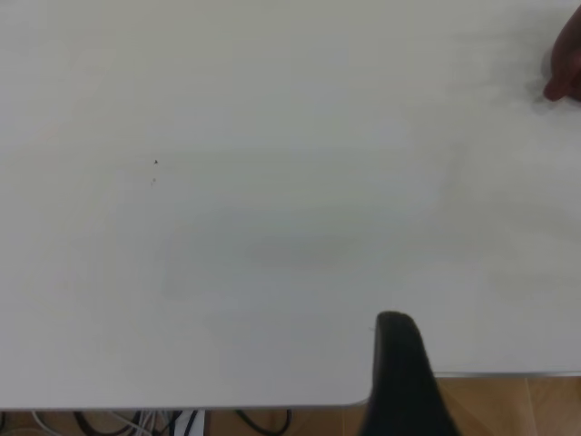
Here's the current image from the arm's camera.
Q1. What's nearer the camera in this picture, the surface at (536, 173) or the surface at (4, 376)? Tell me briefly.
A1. The surface at (4, 376).

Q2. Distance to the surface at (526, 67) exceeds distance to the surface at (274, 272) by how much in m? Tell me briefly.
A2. By about 0.092 metres.

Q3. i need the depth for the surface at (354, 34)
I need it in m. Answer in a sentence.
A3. It's 0.618 metres away.

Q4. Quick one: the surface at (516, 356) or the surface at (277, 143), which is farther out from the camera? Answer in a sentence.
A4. It's the surface at (277, 143).

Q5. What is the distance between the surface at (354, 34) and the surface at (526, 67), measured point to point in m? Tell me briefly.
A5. Around 0.185 metres.

